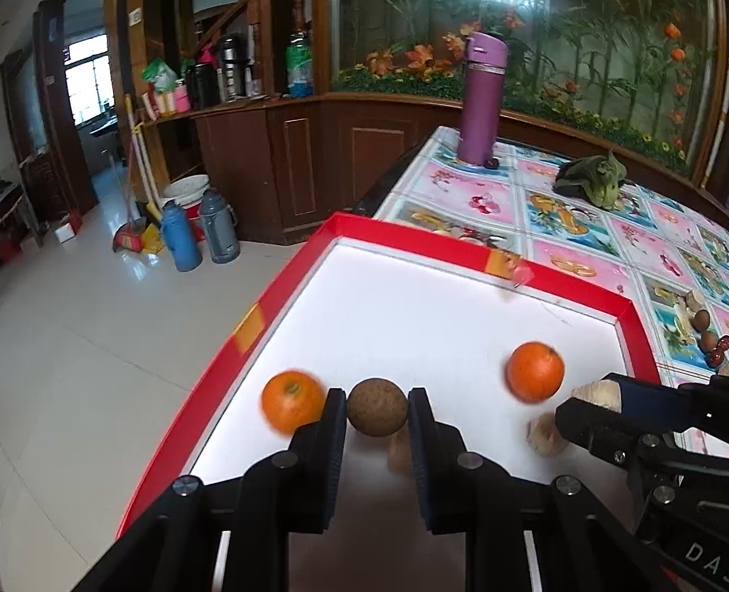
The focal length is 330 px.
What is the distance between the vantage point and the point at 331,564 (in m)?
0.10

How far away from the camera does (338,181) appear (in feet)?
4.68

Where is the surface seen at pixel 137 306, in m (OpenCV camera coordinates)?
(-1.073, 0.031, 1.272)

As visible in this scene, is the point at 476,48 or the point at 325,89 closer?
the point at 476,48

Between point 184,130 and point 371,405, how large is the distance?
6.673 feet

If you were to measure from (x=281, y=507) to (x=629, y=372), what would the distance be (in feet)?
0.79

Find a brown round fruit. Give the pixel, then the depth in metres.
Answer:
[377,407], 0.108 metres

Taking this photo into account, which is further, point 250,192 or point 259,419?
point 250,192

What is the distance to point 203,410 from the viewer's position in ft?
0.45

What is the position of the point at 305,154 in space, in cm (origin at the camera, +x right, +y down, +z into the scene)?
(-26.0, -61.9, 131.9)

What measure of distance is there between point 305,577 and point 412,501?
5.9cm

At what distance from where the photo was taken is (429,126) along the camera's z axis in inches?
44.73

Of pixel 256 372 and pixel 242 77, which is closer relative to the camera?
pixel 256 372

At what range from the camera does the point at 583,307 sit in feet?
0.71

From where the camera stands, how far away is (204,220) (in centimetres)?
134.1

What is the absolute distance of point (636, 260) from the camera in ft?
0.95

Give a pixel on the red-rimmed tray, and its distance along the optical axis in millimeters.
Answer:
[564, 291], 219 millimeters

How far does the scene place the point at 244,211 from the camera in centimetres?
149.3

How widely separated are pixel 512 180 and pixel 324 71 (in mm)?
1094
